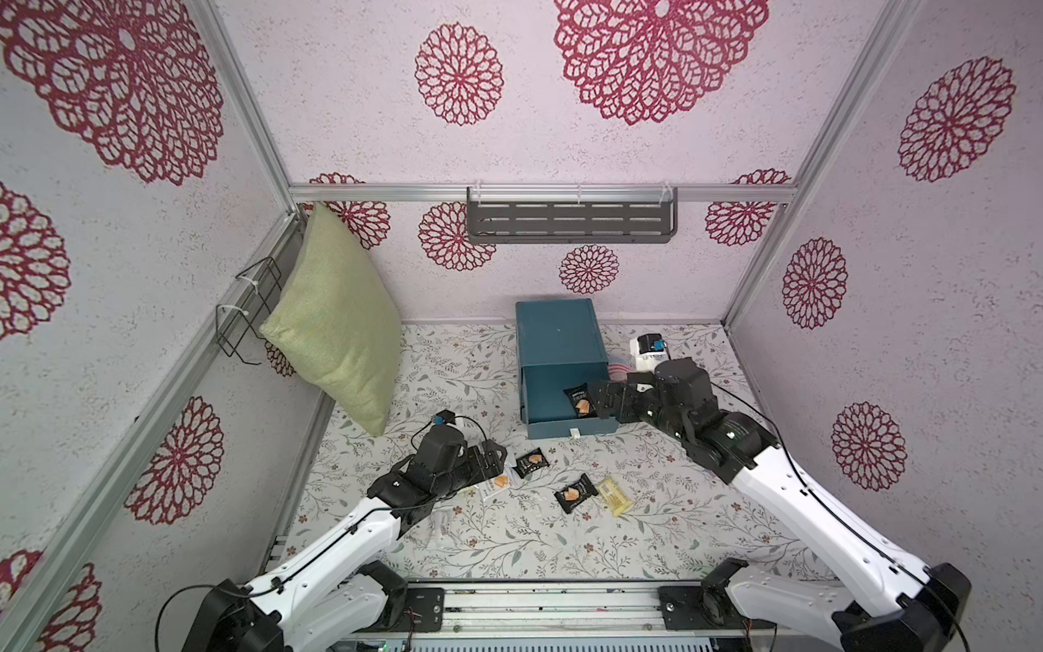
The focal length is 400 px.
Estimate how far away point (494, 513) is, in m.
0.88
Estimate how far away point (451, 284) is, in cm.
118.1
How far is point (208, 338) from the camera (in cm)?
70.1
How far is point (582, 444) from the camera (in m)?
0.99
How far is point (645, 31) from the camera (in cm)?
73.5
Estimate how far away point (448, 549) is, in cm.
82.9
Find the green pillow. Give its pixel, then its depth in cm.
(348, 346), 85.8 cm
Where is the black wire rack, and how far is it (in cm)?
(239, 327), 77.0 cm
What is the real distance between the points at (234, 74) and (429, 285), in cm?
59.6
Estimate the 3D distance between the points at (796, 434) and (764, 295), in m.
0.39
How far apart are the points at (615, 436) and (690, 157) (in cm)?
66.8
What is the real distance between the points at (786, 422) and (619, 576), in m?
0.61
